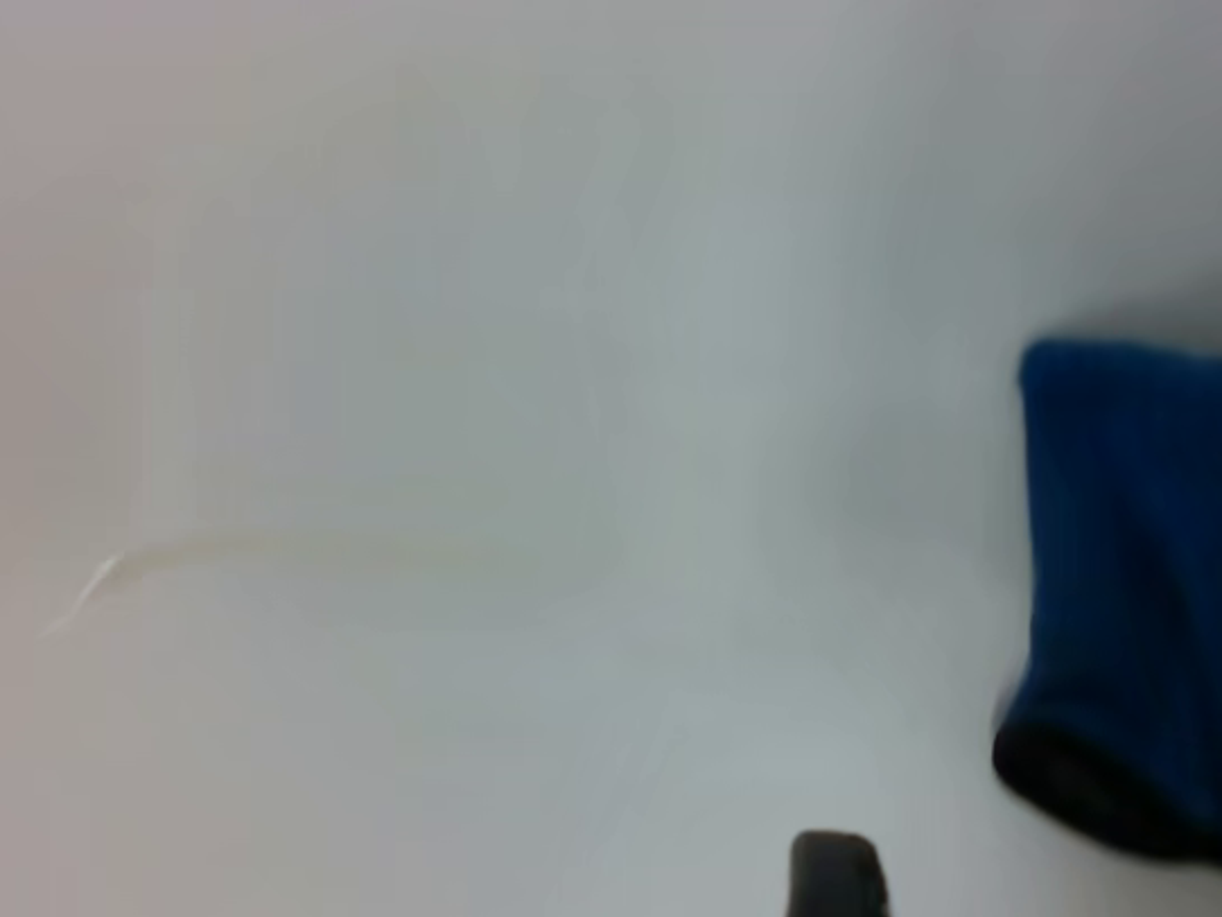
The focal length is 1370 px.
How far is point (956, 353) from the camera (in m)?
0.286
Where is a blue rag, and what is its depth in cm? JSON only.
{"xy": [1209, 712], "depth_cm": 28.9}
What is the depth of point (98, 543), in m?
0.321
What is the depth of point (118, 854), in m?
0.339
